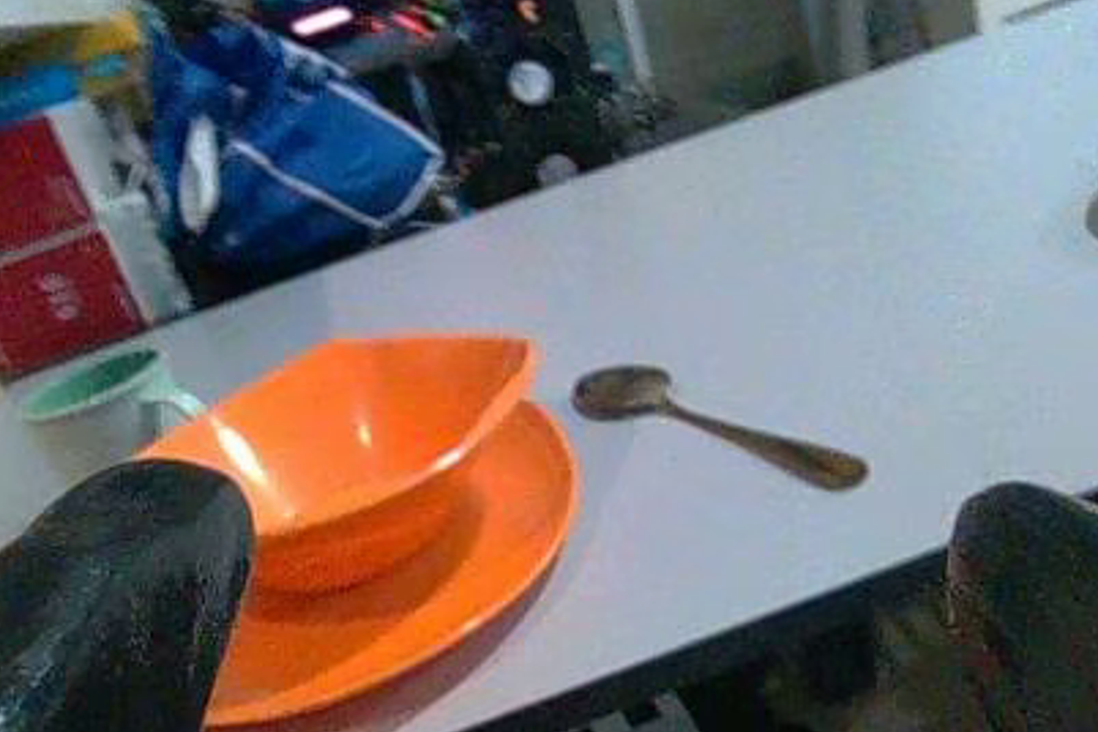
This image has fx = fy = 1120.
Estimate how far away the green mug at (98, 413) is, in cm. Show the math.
Actual span ≈ 7.3 cm
Edge pixels: (43, 449), (168, 370)
Span in pixels = √((168 - 43)² + (449 - 370)²) = 148 px
Distance = focal length · actual span / span in pixels = 1120 · 7.3 / 148 = 55.2 cm
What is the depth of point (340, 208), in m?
1.093
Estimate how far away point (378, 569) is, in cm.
43.7
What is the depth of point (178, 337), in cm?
93.5
